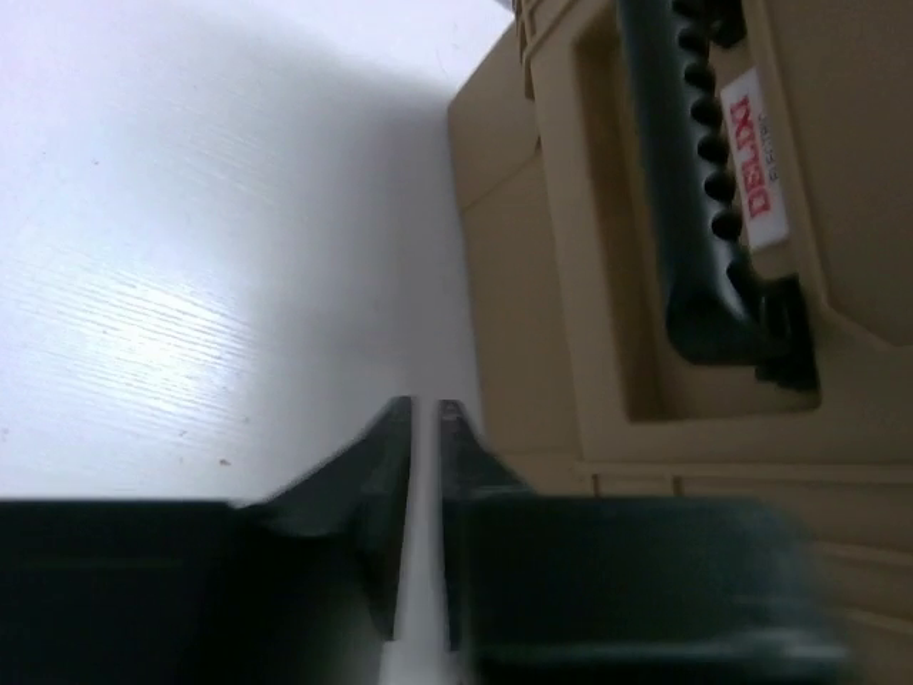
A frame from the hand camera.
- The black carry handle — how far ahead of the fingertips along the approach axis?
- About 9 millimetres.
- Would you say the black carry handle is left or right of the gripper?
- Right.
